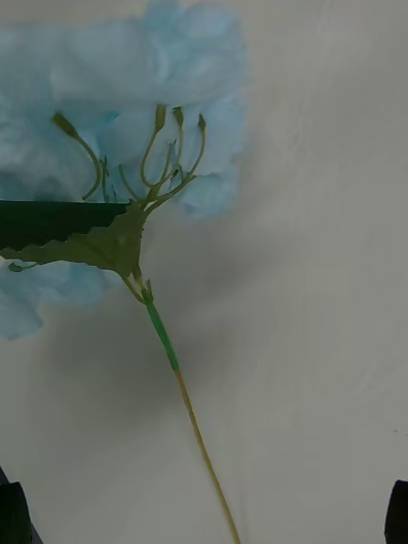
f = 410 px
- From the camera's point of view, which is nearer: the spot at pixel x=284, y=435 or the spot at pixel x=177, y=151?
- The spot at pixel x=177, y=151
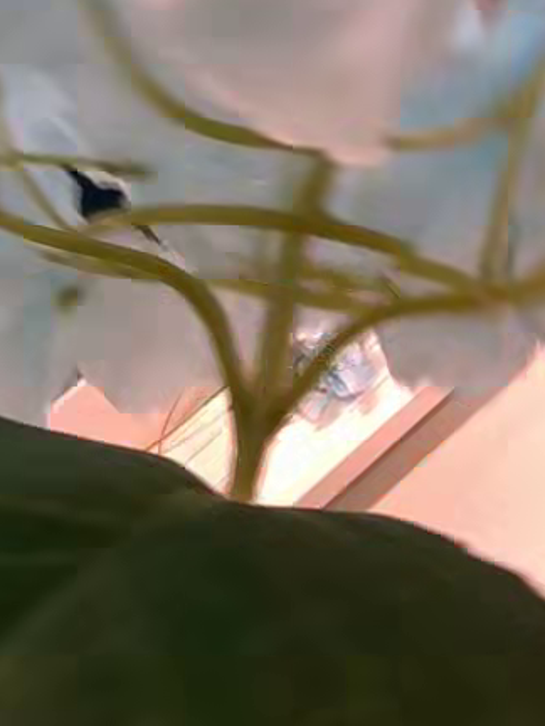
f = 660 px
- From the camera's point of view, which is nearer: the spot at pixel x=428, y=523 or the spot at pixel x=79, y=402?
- The spot at pixel x=428, y=523
